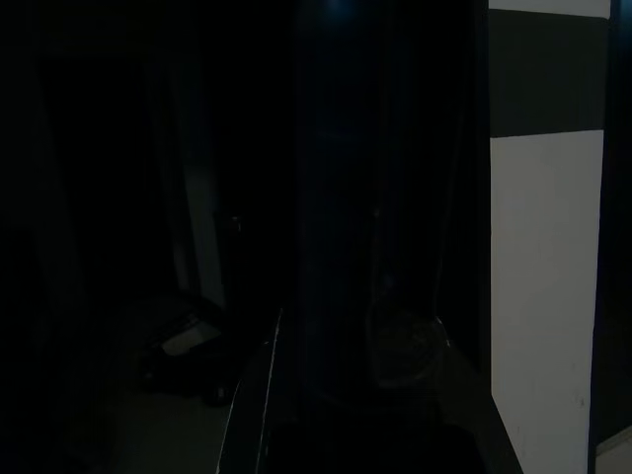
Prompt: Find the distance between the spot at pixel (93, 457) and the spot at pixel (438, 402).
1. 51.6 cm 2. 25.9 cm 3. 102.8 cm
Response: 3

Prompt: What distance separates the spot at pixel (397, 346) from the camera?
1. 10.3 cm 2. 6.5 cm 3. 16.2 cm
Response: 2

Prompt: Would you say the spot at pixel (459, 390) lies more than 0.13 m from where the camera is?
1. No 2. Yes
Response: 1

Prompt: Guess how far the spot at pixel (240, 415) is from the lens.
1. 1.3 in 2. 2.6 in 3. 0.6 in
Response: 2

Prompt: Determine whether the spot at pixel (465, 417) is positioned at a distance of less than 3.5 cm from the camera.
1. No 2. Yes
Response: 1

